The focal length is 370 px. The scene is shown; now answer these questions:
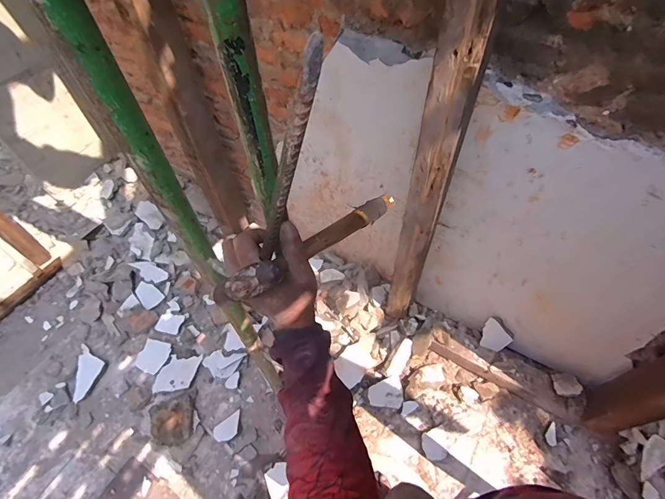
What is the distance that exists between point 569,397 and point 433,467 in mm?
515

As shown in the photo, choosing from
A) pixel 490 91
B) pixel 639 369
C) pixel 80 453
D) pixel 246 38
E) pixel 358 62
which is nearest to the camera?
pixel 246 38

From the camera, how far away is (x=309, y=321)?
1.478 feet

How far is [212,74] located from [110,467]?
53.36 inches

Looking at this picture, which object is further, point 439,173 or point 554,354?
point 554,354

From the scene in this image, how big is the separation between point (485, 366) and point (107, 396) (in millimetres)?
1393

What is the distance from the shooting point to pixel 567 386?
127.1cm

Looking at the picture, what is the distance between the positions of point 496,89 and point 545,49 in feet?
0.339

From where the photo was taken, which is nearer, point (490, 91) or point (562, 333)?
point (490, 91)

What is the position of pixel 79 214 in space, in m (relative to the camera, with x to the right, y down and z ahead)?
(-1.204, -0.166, 1.771)

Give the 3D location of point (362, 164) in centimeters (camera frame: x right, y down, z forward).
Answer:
(9.0, -25.6, 112.1)

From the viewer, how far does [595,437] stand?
123.5 centimetres

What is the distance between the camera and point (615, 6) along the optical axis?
590 millimetres

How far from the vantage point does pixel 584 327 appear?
114.1 centimetres

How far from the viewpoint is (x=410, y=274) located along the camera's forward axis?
116.0 centimetres

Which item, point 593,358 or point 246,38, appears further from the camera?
point 593,358

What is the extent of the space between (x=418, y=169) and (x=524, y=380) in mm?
927

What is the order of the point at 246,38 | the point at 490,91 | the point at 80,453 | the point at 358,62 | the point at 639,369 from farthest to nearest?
1. the point at 80,453
2. the point at 639,369
3. the point at 358,62
4. the point at 490,91
5. the point at 246,38

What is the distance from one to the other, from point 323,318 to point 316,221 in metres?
0.384

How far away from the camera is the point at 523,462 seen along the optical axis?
1.242 meters

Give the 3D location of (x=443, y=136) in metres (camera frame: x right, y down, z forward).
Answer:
(0.224, -0.228, 0.750)

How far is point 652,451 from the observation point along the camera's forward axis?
3.676 ft

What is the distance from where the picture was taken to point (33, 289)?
63.42 inches
